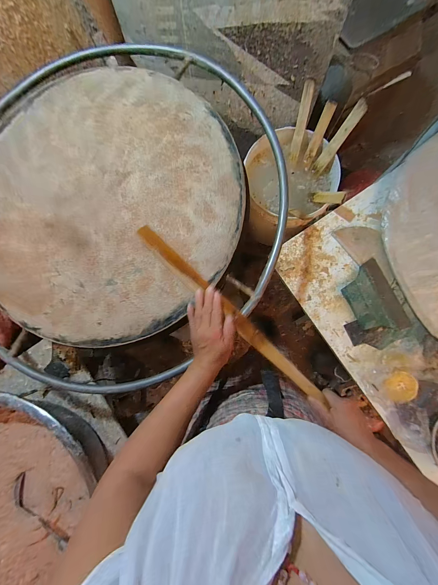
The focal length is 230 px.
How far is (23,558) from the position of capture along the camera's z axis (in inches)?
23.54

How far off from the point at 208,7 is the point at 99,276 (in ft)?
2.433

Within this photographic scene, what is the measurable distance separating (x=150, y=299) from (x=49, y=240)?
0.268 metres

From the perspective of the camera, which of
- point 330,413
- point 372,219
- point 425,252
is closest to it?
point 330,413

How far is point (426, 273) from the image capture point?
23.74 inches

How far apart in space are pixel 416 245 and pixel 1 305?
1.017 metres

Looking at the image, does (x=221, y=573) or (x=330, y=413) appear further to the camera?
(x=330, y=413)

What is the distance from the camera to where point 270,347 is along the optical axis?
0.469 metres

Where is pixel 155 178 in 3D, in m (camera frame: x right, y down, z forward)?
(-0.139, -0.251, 0.513)

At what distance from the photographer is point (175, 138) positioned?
52.1 cm

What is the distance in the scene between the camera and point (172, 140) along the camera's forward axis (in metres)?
0.521

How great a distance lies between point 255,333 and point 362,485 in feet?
0.912

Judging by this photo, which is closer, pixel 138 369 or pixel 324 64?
pixel 324 64

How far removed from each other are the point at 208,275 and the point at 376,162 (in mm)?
1498

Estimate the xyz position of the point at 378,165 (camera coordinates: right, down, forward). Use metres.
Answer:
(0.937, -0.747, 1.369)

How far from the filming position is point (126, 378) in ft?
4.210

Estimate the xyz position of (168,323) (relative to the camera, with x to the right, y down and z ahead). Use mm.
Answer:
(-106, 65, 486)

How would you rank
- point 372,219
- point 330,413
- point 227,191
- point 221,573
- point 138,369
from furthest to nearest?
point 138,369
point 372,219
point 227,191
point 330,413
point 221,573

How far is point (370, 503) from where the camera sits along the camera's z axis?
209 millimetres

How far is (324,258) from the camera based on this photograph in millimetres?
670

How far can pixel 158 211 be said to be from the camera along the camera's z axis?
50.7 centimetres

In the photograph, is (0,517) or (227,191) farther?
(0,517)

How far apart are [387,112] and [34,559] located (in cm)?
228.0
